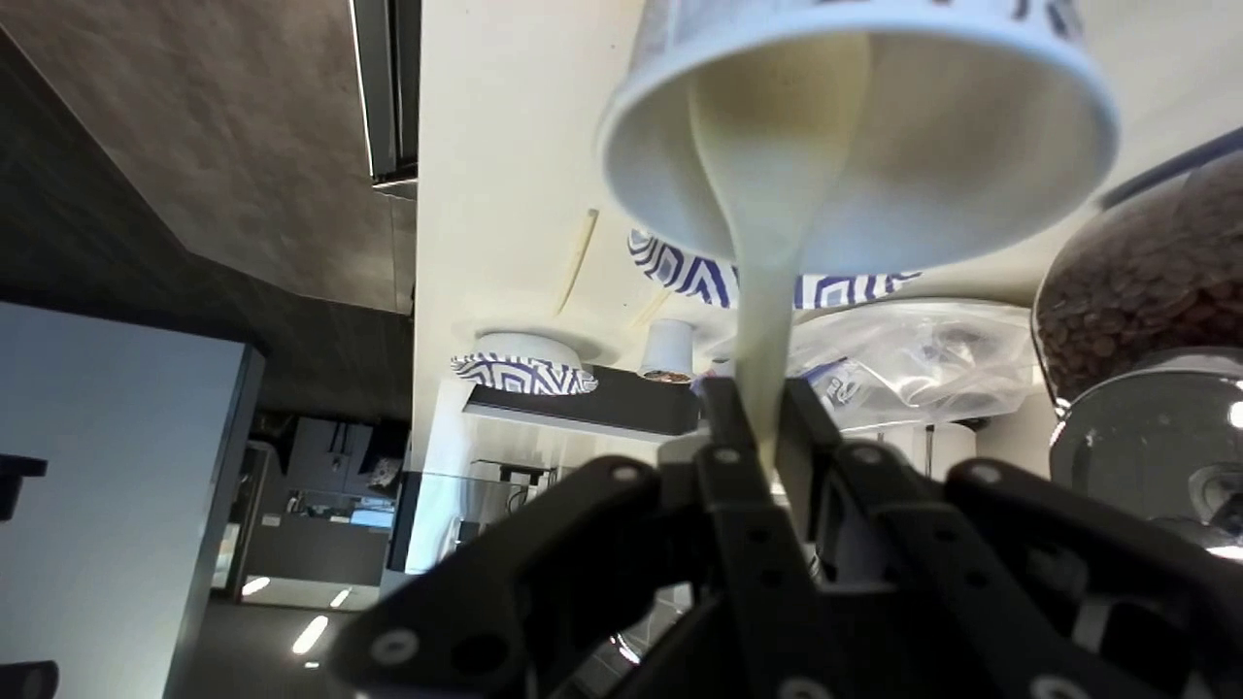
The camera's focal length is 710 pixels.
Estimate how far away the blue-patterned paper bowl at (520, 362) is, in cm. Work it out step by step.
Real size ≈ 12.3 cm
Opposite edges: (459, 355), (587, 371)
Size in pixels = √((587 − 459)² + (371 − 355)²) = 129 px
Distance = focal length × real size / size in pixels = 710 × 12.3 / 129 = 67.7 cm
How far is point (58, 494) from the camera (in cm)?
427.0
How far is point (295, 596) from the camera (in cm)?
648.2
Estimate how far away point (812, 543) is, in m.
0.139
